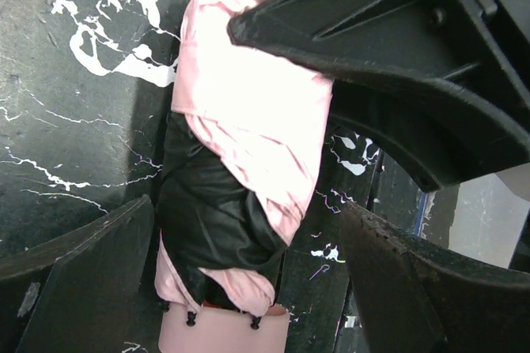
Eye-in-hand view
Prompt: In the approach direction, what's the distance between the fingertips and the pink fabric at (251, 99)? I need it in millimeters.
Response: 21

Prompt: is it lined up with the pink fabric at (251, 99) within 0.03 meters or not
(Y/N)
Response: N

